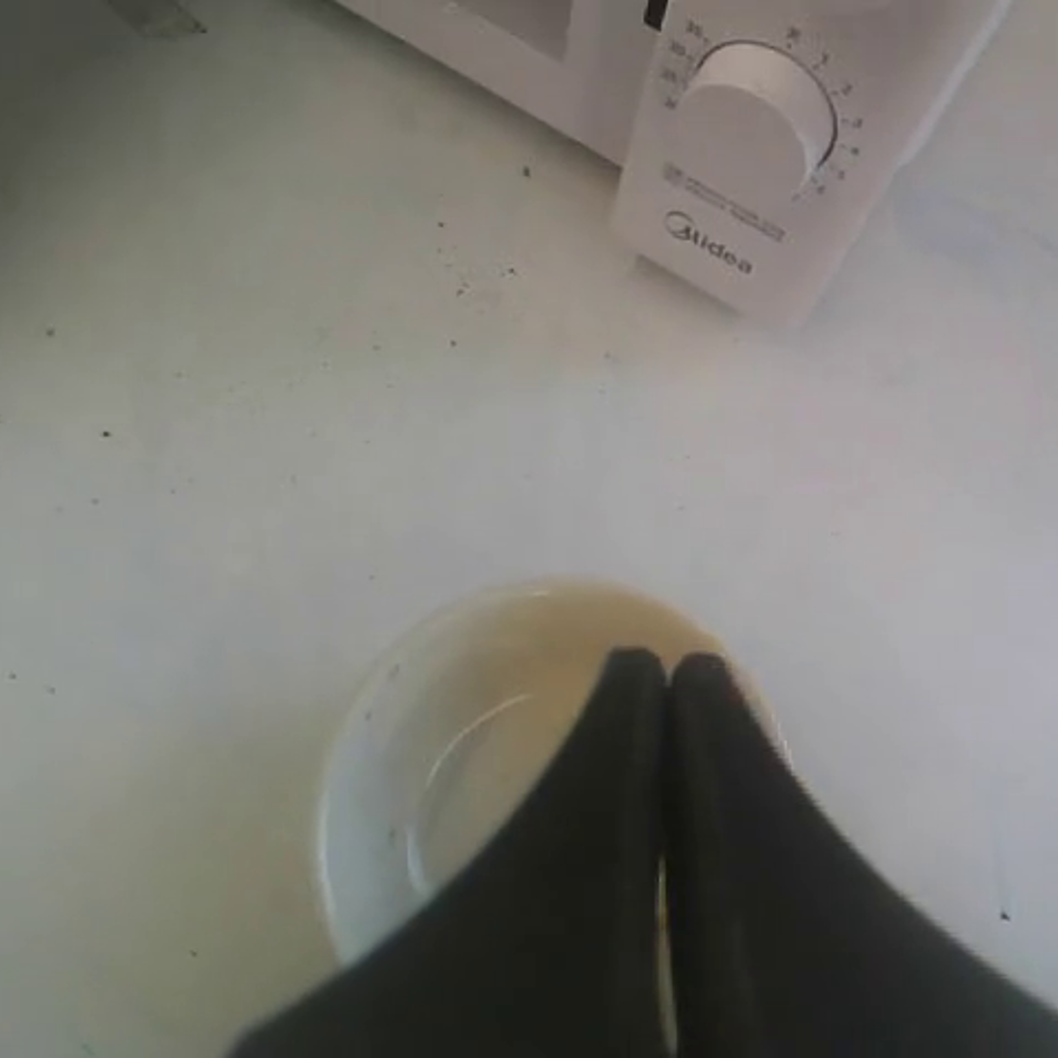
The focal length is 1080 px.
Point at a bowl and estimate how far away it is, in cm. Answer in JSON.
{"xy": [448, 770], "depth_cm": 33.5}
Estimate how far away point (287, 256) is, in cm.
41.5
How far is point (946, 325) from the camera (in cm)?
45.4
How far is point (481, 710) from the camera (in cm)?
34.0
